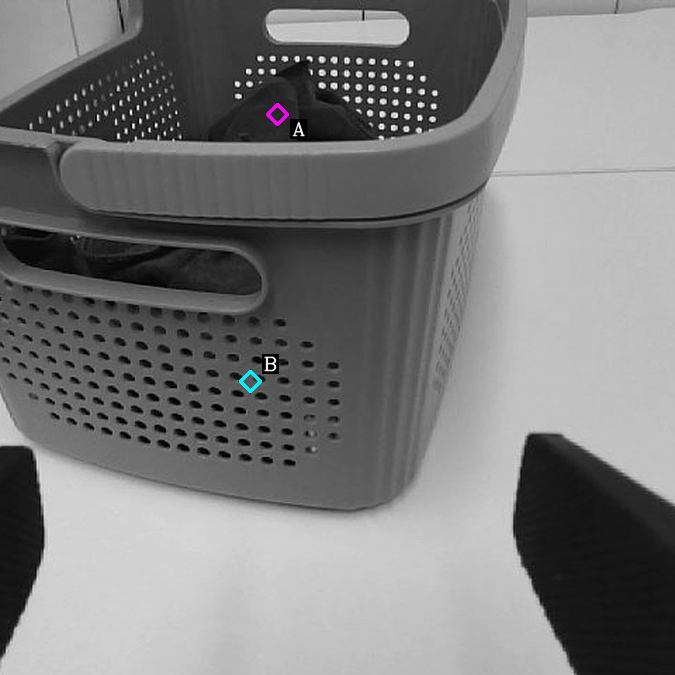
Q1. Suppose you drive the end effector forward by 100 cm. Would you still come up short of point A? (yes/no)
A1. No.

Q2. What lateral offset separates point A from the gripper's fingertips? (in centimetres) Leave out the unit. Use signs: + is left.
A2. -0.9

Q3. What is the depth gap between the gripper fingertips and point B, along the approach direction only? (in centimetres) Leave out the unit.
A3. 15.9

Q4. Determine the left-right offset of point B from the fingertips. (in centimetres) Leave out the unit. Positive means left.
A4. 0.8

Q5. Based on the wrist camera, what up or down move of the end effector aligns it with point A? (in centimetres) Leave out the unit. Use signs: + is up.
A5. 2.2

